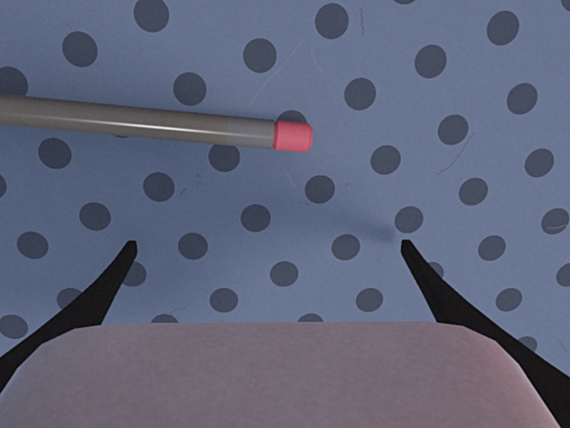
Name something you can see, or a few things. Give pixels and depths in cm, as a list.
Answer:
- pen (114, 119): 12.8 cm

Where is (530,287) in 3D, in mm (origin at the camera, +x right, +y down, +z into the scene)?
(73, 22, 163)

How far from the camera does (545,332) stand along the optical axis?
0.555ft

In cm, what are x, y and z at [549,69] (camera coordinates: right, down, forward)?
(6.7, -3.6, 13.9)

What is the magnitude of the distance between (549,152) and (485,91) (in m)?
0.026

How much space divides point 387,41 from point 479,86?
1.06 inches

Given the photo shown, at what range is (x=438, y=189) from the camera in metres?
0.149

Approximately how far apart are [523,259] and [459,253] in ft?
0.064

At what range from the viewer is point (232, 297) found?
156 millimetres

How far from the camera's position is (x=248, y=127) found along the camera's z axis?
131 mm

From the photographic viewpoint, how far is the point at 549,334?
0.557 ft

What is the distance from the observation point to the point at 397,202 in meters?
0.149

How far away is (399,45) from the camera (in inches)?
5.26

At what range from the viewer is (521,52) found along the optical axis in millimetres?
137
